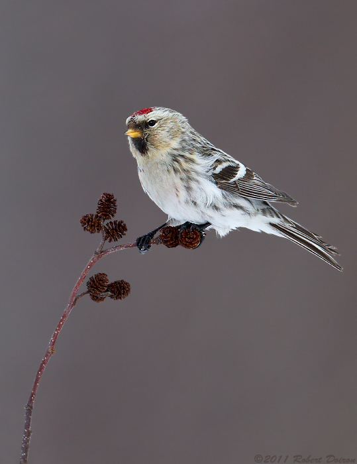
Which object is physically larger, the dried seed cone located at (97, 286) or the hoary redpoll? The hoary redpoll
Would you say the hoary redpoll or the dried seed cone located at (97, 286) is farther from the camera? The hoary redpoll
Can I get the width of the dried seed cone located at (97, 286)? 9mm
